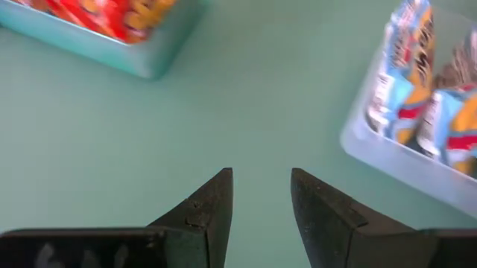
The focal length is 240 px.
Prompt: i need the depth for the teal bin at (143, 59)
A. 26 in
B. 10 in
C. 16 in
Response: B.

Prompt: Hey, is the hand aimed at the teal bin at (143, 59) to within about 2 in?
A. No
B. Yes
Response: A.

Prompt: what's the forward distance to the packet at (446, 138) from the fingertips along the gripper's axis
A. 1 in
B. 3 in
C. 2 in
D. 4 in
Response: D.

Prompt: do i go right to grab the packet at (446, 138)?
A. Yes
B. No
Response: A.

